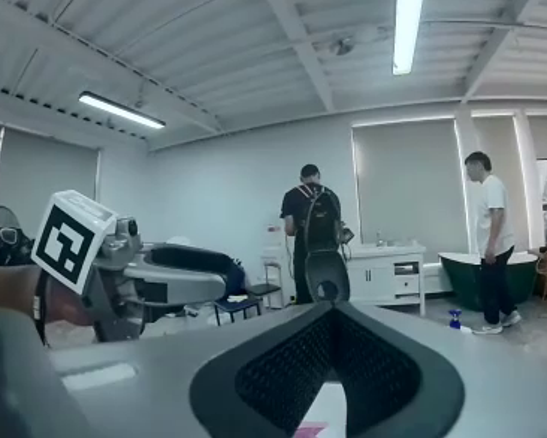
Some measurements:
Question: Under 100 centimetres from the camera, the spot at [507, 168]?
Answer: no

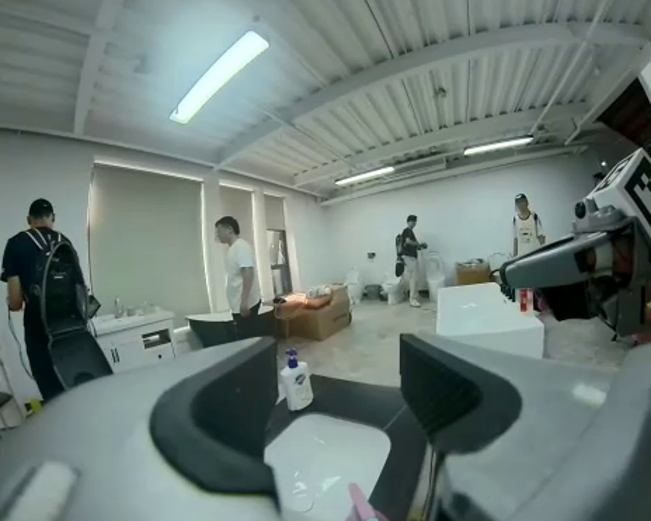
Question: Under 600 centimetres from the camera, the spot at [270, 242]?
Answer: yes

